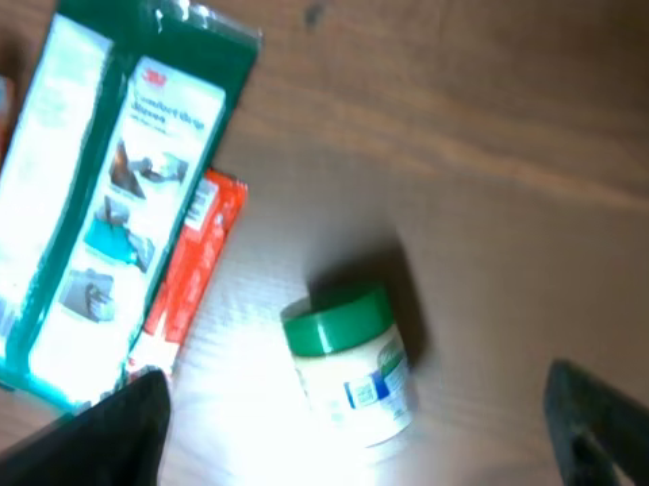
Taking depth into account, the surface at (536, 289) and the jar at pixel (352, 363) are 0.138 metres apart.
The camera depth at the surface at (381, 367) is 0.247 metres.
As for the jar at pixel (352, 363) and the surface at (173, 250), the farther away is the surface at (173, 250).
The range from the camera to the surface at (530, 80) is 0.270 metres.
The distance from the camera to the surface at (591, 43) is 0.262 metres.
The surface at (609, 43) lies at roughly 0.261 metres from the camera.
